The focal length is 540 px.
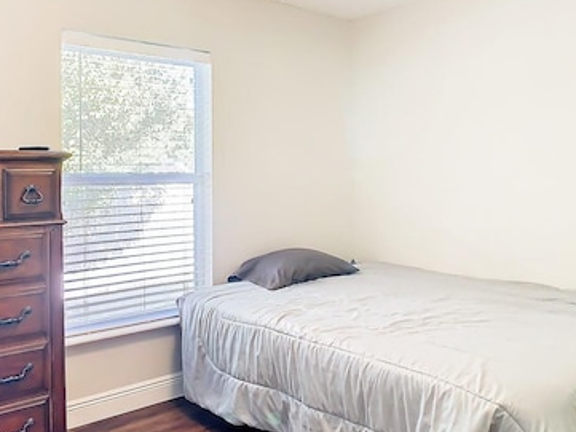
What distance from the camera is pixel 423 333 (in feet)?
7.13

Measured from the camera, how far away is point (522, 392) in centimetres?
166

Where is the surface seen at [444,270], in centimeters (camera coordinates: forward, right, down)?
(359, 100, 34)

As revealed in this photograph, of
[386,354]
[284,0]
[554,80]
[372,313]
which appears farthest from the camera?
[284,0]

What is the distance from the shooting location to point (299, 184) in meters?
3.75

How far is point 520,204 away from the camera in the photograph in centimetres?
320

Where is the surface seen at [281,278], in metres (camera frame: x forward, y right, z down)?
(3.07, -0.04, 0.34)

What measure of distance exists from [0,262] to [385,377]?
152 cm

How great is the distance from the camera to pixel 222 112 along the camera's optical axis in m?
3.28

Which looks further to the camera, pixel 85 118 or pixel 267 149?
pixel 267 149

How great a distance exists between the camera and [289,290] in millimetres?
2949

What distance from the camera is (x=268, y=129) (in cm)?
354

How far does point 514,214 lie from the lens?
10.6 ft

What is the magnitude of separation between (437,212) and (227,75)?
162 cm

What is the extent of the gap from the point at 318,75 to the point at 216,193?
1.22 m

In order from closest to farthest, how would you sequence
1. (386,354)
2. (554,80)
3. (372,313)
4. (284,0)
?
1. (386,354)
2. (372,313)
3. (554,80)
4. (284,0)

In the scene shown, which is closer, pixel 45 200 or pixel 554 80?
pixel 45 200

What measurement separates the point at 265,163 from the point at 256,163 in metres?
0.08

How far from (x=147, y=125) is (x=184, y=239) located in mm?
708

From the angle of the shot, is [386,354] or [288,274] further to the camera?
[288,274]

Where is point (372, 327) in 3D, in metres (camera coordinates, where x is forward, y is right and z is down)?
(2.27, 0.34, 0.45)

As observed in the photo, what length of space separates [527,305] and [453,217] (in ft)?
3.22

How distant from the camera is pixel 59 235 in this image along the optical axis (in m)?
2.26
